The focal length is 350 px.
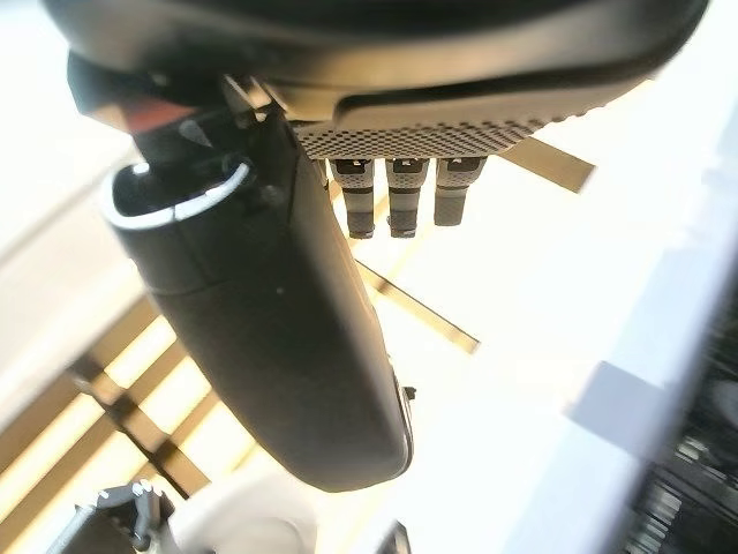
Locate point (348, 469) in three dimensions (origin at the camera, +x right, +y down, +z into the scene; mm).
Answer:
(-5, 48, 94)

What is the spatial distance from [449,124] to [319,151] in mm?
31

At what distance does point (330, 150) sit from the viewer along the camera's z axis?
0.083m

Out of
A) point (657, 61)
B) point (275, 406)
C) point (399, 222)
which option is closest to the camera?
point (657, 61)

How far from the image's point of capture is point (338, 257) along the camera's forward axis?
0.068 metres

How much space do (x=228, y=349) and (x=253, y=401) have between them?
0.048 ft

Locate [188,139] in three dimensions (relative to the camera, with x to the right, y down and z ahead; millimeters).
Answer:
(-26, -22, 50)

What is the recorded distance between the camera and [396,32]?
46 mm

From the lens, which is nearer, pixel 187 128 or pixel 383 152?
pixel 187 128

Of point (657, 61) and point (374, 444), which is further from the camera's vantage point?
point (374, 444)

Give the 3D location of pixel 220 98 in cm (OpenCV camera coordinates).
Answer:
(-2.0, -2.6, 4.8)

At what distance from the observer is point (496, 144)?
0.077 m

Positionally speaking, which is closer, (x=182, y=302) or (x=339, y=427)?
(x=182, y=302)

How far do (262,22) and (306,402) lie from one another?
0.065 m

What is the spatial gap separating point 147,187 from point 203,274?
0.018 meters

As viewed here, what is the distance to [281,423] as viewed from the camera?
76 millimetres

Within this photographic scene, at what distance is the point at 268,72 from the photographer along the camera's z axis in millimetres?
48

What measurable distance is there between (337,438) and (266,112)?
7.1cm

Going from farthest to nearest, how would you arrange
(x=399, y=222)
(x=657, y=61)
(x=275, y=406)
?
1. (x=399, y=222)
2. (x=275, y=406)
3. (x=657, y=61)

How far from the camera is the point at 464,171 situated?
0.135 m

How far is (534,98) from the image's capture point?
0.185 ft

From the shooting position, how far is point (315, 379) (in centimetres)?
7.1
